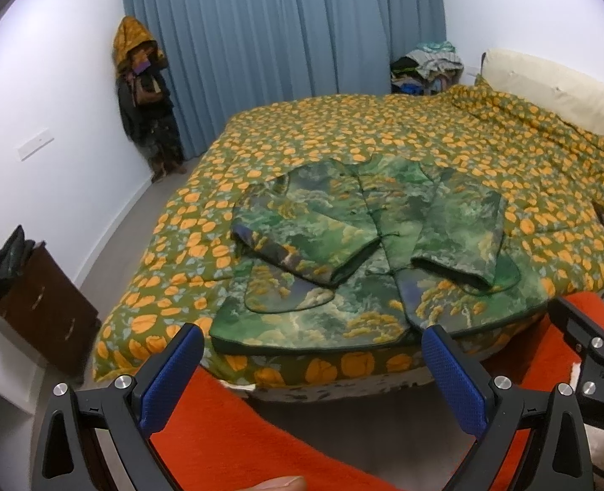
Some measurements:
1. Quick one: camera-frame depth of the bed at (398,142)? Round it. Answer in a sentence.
The z-distance from the camera to the bed at (398,142) is 88 centimeters.
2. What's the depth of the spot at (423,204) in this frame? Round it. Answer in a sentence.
The distance between the lens and the spot at (423,204) is 51 centimeters.
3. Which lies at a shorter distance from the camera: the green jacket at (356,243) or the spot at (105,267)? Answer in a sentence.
Of the green jacket at (356,243) and the spot at (105,267), the lower depth value goes to the green jacket at (356,243).
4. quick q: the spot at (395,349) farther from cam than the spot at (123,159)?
no
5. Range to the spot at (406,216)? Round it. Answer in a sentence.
Seen from the camera, the spot at (406,216) lies at a depth of 49 centimeters.
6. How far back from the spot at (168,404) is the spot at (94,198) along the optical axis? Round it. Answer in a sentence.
The range offset of the spot at (94,198) beyond the spot at (168,404) is 137 centimeters.
